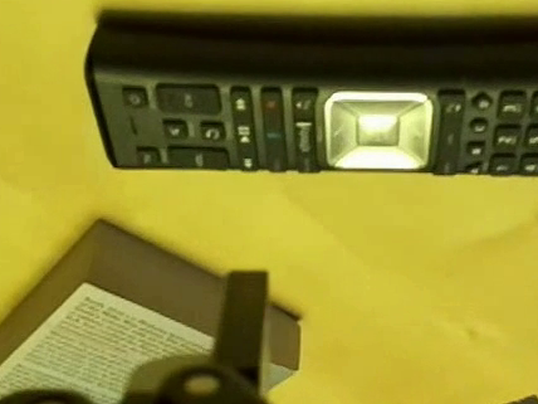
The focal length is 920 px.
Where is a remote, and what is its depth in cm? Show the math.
Location: (229, 93)
Opposite edges: (387, 170), (388, 20)
Size in the image = √((388 − 387)² + (170 − 20)²) = 150 px
True size ≈ 4.8 cm
Distance = focal length × true size ÷ size in the image = 920 × 4.8 ÷ 150 = 29.4 cm
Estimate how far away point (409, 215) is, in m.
0.357
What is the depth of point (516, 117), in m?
0.281
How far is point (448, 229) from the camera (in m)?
0.361
